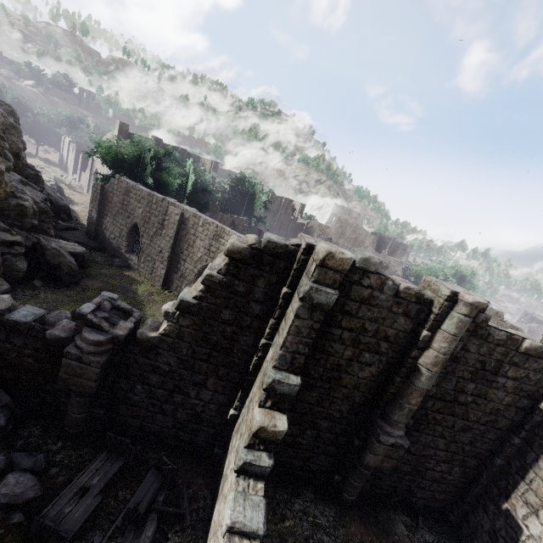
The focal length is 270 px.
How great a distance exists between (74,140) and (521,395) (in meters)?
76.9

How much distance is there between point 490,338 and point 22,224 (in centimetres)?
2399

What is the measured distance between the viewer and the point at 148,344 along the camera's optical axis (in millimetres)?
7891

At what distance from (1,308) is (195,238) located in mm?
12395

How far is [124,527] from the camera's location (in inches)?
267

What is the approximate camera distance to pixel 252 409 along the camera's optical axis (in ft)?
23.7

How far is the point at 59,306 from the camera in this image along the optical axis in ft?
47.4

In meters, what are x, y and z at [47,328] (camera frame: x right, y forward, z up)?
(-6.47, 7.83, -1.65)

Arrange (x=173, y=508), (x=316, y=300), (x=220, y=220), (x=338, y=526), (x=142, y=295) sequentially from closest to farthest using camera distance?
(x=316, y=300) < (x=173, y=508) < (x=338, y=526) < (x=142, y=295) < (x=220, y=220)

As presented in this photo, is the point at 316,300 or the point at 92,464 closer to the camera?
the point at 316,300

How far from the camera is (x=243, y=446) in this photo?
21.9 feet

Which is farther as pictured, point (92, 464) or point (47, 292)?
point (47, 292)

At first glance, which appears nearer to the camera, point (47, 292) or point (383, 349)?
point (383, 349)

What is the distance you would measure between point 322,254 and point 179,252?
1626cm

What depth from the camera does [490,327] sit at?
8133mm

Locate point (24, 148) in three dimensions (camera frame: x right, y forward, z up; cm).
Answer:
(-2122, 2330, 1052)

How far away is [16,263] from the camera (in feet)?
48.3

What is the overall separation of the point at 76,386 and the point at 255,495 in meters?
5.48

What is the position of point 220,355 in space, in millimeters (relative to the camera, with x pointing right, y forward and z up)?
(-1549, 8195, -2548)

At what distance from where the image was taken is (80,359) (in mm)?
7184

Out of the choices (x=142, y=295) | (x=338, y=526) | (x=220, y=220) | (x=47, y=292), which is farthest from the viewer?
(x=220, y=220)

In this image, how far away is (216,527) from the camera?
255 inches

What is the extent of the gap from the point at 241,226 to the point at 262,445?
3955 centimetres
